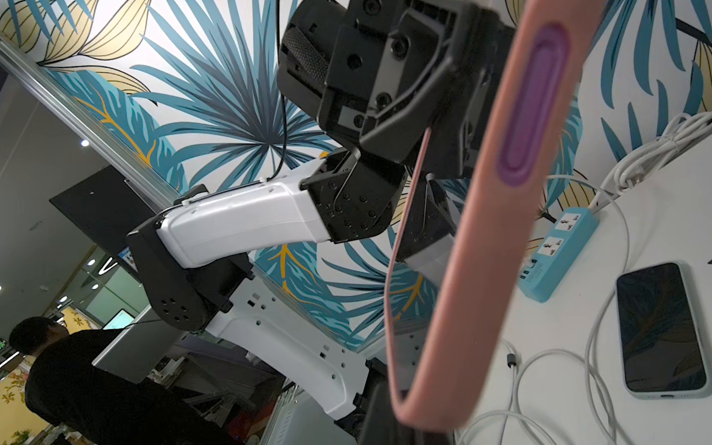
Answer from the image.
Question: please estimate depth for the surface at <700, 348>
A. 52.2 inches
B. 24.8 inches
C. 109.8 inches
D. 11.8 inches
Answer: D

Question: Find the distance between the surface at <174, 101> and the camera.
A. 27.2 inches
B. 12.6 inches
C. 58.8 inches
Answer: A

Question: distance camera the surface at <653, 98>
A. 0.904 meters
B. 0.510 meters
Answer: B

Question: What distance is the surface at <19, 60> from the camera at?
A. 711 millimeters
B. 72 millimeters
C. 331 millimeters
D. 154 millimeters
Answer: A

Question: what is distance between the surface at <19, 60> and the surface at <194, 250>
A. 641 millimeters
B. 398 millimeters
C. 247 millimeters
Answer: A

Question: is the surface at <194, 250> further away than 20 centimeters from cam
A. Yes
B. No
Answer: A

